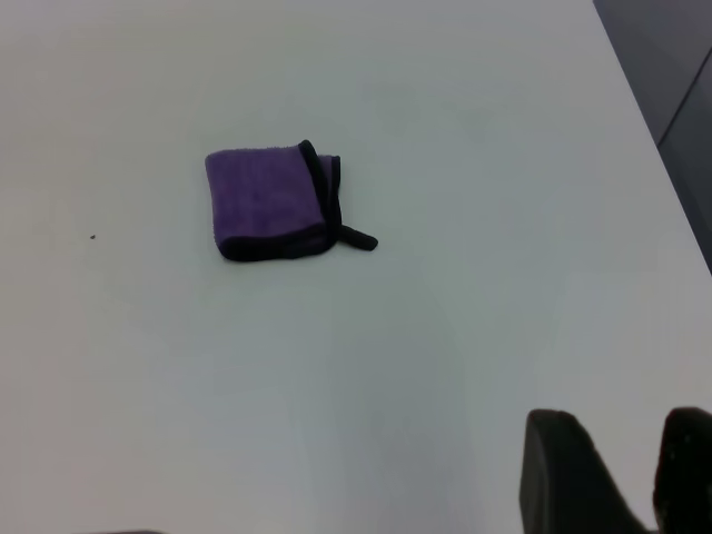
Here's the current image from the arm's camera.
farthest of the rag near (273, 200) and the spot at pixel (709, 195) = spot at pixel (709, 195)
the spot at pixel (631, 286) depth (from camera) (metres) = 0.570
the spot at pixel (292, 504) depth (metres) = 0.464
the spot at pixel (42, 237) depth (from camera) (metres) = 0.581
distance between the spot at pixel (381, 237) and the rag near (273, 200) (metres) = 0.099
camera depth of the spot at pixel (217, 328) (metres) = 0.537
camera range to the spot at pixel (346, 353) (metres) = 0.528
